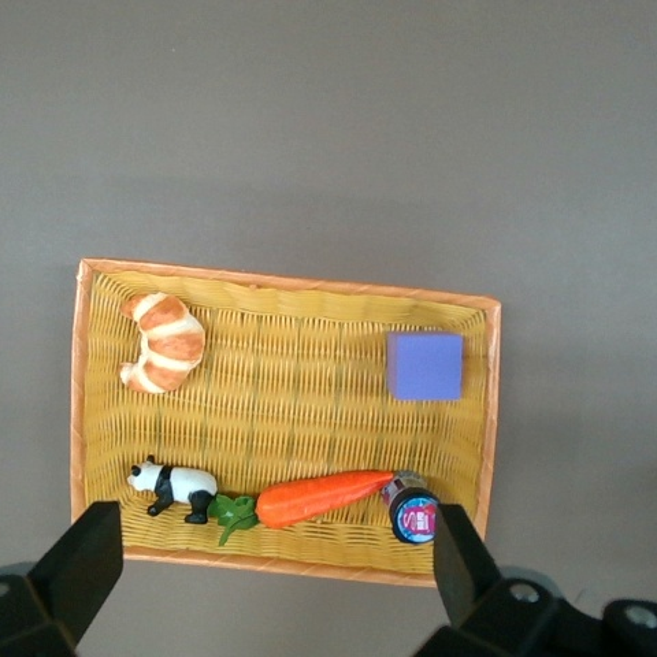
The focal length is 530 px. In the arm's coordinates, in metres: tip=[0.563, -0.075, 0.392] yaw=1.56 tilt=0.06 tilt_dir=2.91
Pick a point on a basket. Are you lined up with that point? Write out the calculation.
Basket: pixel (284, 403)
Spot straight below the gripper: (297, 381)
Gap right in the picture: about -0.015 m
Gap up in the picture: about -0.023 m
Picture right, in the arm's axes = (cos(yaw), sin(yaw)) = (cos(1.56), sin(1.56)) = (0.011, 1.000)
Picture up, in the arm's axes = (-sin(yaw), cos(yaw)) = (-1.000, 0.011)
Move = gap right * picture right + gap up * picture up = -0.015 * (0.011, 1.000) + (-0.023) * (-1.000, 0.011) = (0.023, -0.015) m
Goal = tip + move = (0.563, -0.075) + (0.023, -0.015) = (0.586, -0.090) m
Length of the move = sqrt(0.023^2 + (-0.015)^2) = 0.027 m
Lined up (within 0.02 m)? 0.027 >= 0.02, so no
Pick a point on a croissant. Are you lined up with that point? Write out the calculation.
Croissant: pixel (171, 334)
Spot straight below the gripper: (297, 381)
Gap right in the picture: about -0.119 m
Gap up in the picture: about 0.052 m
Picture right, in the arm's axes = (cos(yaw), sin(yaw)) = (cos(1.56), sin(1.56)) = (0.011, 1.000)
Picture up, in the arm's axes = (-sin(yaw), cos(yaw)) = (-1.000, 0.011)
Move = gap right * picture right + gap up * picture up = -0.119 * (0.011, 1.000) + 0.052 * (-1.000, 0.011) = (-0.053, -0.118) m
Goal = tip + move = (0.563, -0.075) + (-0.053, -0.118) = (0.510, -0.193) m
Length of the move = sqrt((-0.053)^2 + (-0.118)^2) = 0.129 m
Lined up (within 0.02 m)? 0.129 >= 0.02, so no
